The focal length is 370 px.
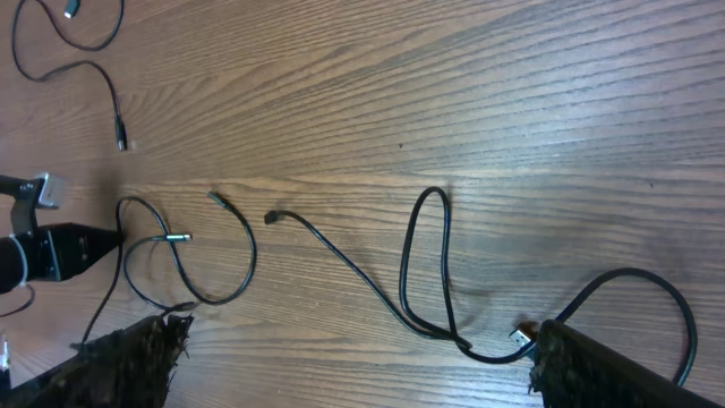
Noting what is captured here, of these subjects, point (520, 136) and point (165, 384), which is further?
point (520, 136)

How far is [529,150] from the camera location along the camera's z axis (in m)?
0.277

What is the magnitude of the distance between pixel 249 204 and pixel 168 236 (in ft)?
0.483

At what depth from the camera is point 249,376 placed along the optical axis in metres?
0.436

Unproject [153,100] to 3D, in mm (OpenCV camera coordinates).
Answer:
(-267, -132, 473)

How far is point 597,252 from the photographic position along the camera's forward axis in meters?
0.263

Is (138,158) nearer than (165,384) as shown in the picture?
No

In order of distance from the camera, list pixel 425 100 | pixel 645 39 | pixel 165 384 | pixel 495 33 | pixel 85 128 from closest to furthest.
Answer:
pixel 165 384 < pixel 645 39 < pixel 495 33 < pixel 425 100 < pixel 85 128

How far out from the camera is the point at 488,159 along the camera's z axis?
0.292 metres

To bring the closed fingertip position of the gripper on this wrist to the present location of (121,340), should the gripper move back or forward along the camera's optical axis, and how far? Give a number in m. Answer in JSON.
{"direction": "back", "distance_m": 0.020}

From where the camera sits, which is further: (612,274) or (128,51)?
(128,51)

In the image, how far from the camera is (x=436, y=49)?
303mm

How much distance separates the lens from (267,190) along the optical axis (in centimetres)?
39.7

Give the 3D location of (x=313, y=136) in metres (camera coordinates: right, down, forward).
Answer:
(-0.046, -0.065, 0.365)

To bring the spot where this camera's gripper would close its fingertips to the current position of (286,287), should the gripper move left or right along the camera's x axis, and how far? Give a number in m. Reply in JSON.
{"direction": "left", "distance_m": 0.079}

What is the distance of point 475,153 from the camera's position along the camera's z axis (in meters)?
0.296

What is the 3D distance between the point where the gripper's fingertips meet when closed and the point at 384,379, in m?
0.291

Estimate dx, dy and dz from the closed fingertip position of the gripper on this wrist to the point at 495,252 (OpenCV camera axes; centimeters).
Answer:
(11.0, 0.5, 20.0)

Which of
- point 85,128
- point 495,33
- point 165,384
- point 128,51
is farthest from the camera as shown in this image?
point 85,128

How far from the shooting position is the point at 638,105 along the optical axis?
24.5 centimetres

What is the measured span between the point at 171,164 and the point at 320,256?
0.243 m

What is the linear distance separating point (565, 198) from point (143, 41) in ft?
1.708

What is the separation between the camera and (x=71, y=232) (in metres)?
0.440

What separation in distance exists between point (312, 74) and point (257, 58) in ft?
0.242

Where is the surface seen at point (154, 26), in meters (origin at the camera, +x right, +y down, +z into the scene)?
(-0.259, -0.223, 0.461)

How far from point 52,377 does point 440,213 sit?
0.280 metres

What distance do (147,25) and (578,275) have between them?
552 millimetres
